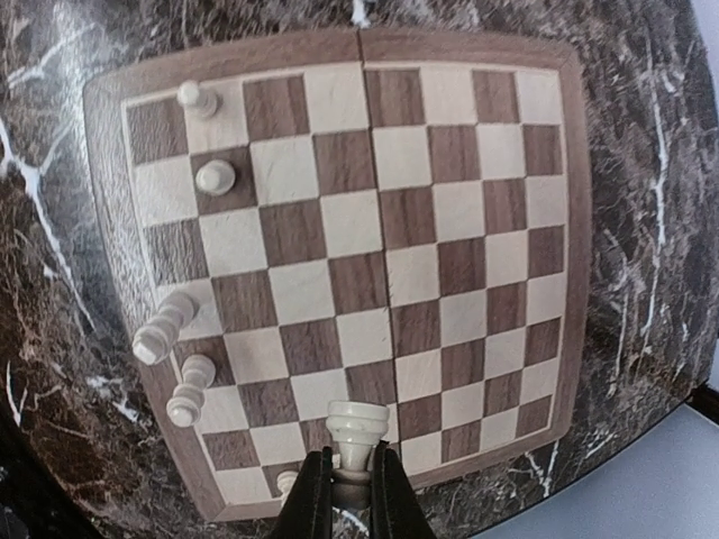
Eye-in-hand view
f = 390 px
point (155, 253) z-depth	6.9 inches
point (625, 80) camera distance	8.8 inches
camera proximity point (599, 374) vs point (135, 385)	Point (135, 385)
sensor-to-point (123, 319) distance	7.1 inches
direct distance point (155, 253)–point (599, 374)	13.8 inches
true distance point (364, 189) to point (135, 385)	7.3 inches
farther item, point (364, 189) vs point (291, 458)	Point (291, 458)
